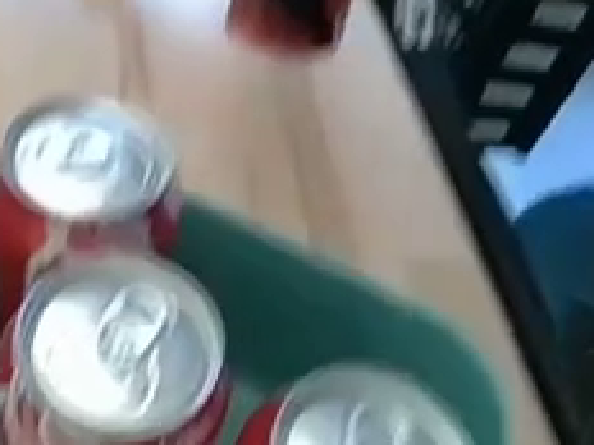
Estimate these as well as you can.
pixel (567, 423) observed depth - 40.2cm
closer to viewer pixel (108, 264) vs pixel (321, 85) - pixel (108, 264)
pixel (131, 249) distance from lens - 23.8cm
line length pixel (88, 26) to pixel (108, 264) - 31.1cm
viewer distance to pixel (88, 26) - 49.5cm
depth to pixel (467, 257) - 45.8cm
